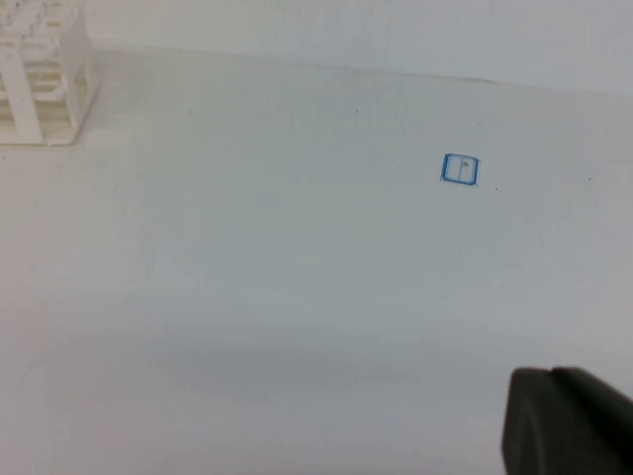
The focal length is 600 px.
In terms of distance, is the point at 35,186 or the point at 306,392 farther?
the point at 35,186

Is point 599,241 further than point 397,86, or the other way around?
point 397,86

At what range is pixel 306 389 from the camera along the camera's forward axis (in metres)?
0.297

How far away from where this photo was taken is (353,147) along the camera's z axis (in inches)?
18.57

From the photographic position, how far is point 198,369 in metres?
0.300

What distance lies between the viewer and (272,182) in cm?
42.7

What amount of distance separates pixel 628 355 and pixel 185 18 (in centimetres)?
45.8

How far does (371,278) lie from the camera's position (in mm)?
362

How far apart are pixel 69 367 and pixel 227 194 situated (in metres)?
0.164

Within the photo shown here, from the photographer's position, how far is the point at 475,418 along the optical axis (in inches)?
11.63

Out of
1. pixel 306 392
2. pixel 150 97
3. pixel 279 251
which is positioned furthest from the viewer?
pixel 150 97

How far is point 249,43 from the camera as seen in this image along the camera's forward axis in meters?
0.572

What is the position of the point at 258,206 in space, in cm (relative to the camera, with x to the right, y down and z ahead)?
(-3.4, -2.6, 40.5)

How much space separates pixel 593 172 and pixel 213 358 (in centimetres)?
33.9

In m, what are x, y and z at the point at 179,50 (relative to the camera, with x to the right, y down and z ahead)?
(-0.122, -0.184, 0.569)

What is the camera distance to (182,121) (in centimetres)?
47.8

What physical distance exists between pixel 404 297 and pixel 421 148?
17.0 cm

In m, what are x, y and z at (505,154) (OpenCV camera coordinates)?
(0.159, -0.073, 0.483)

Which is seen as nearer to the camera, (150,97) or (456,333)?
(456,333)

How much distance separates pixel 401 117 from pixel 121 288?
290 mm

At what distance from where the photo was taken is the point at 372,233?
1.294 ft

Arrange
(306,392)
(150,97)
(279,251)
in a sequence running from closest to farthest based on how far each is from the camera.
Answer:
(306,392)
(279,251)
(150,97)

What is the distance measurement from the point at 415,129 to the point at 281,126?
0.371ft
